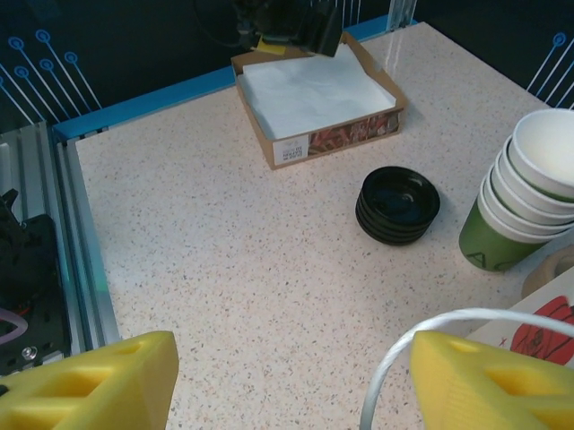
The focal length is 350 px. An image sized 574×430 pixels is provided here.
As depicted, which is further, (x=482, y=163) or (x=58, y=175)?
(x=58, y=175)

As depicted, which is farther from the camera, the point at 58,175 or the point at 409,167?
the point at 58,175

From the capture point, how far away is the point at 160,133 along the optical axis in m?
0.563

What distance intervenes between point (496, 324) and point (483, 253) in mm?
149

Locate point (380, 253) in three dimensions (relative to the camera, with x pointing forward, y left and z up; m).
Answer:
(0.425, -0.112, -0.043)

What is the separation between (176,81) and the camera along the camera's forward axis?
0.655 m

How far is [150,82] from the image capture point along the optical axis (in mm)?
634

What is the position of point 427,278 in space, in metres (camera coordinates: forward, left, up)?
(0.405, -0.161, -0.069)

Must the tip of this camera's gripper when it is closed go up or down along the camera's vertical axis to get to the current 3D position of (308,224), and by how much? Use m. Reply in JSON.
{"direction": "up", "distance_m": 0.027}

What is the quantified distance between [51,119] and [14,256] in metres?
0.350

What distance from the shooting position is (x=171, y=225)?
0.463 meters

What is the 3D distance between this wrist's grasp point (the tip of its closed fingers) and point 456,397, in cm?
4.0

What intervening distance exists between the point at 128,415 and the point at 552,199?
31.2 centimetres

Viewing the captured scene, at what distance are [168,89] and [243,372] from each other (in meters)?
0.526

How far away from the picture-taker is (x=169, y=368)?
0.090 m

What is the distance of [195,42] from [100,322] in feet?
1.597

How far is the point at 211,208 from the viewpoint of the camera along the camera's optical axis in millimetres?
475

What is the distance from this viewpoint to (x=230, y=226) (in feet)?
1.501

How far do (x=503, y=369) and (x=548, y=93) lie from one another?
25.69 inches

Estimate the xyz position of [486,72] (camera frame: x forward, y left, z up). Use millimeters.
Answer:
(614, -350, 259)

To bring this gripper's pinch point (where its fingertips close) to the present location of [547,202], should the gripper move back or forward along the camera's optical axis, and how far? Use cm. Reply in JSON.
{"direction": "forward", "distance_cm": 17.8}

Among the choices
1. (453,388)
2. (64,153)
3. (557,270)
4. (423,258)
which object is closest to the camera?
(453,388)

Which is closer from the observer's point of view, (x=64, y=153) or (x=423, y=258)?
(x=423, y=258)

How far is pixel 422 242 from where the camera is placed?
432mm

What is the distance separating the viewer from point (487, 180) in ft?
1.065

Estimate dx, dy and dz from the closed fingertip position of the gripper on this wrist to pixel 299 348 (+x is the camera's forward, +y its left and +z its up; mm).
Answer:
(275, -10, -102)

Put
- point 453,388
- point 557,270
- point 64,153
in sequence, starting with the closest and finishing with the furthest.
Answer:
point 453,388 → point 557,270 → point 64,153
